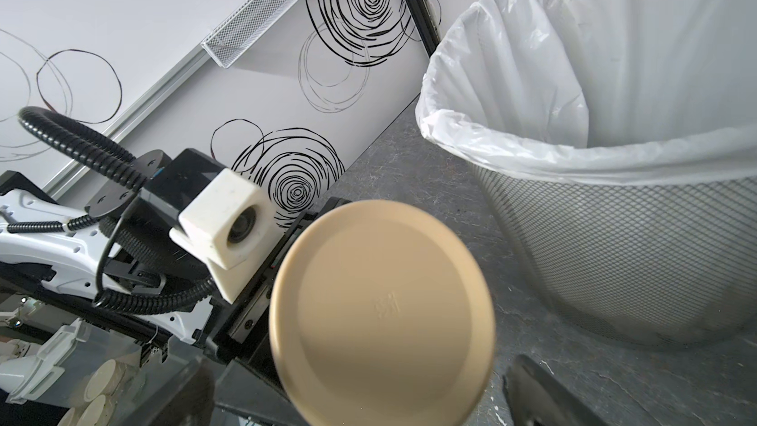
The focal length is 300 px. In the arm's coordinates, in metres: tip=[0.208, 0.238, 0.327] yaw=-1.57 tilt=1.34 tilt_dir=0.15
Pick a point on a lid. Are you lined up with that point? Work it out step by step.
Lid: at (381, 332)
Spot straight below the gripper: (363, 371)
Offset right in the picture ≈ 0.008 m
Offset up in the picture ≈ 0.010 m
Picture right, in the arm's axes = (cos(yaw), sin(yaw)) = (cos(-1.57), sin(-1.57)) = (0.001, -1.000)
Picture up, in the arm's axes = (-sin(yaw), cos(yaw)) = (1.000, 0.001)
Move = offset right · picture right + offset up · picture up = 0.008 · (0.001, -1.000) + 0.010 · (1.000, 0.001) = (0.010, -0.008) m
Target = tip + move = (0.208, 0.238) + (0.010, -0.008) = (0.218, 0.230) m
Distance to move = √(0.010² + (-0.008)²) = 0.013 m
Lined up (within 0.02 m)? 0.013 < 0.02, so yes
